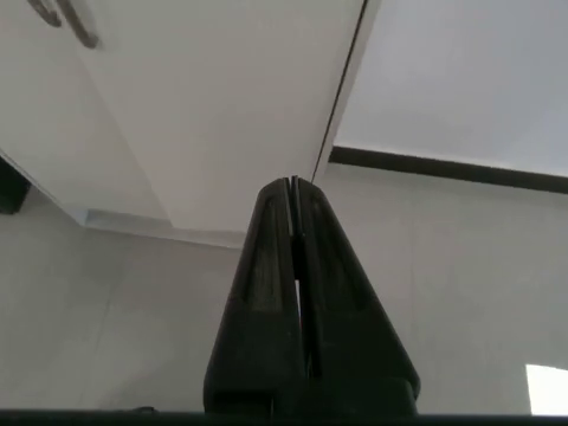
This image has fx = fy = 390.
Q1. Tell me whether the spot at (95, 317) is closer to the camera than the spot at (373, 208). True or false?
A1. true

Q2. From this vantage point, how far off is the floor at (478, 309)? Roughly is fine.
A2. The floor at (478, 309) sits about 102 cm away.

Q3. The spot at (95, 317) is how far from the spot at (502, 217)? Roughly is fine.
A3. Roughly 112 cm.

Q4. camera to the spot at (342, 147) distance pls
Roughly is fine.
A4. I'd estimate 116 cm.

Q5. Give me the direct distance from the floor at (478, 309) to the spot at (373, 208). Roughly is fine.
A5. They're about 37 cm apart.

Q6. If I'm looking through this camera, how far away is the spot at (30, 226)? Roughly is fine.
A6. Around 102 cm.

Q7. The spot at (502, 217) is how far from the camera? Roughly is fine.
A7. The depth is 110 cm.

